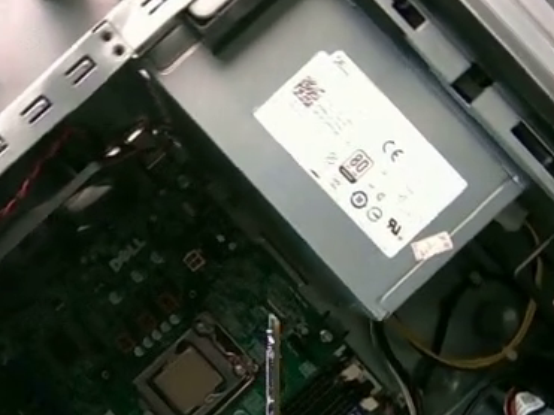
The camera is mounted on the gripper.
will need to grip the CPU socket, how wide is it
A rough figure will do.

7 cm

